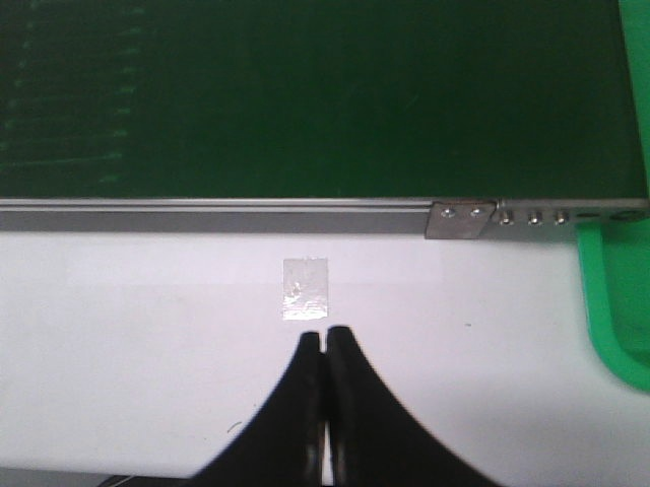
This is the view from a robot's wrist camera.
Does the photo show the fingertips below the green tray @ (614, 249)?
Yes.
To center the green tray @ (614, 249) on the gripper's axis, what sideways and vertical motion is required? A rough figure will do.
Shift 0.18 m to the right and 0.05 m down.
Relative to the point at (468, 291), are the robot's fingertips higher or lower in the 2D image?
The robot's fingertips are lower in the 2D image.
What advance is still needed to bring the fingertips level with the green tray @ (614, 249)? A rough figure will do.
About 0.19 m along the axis.
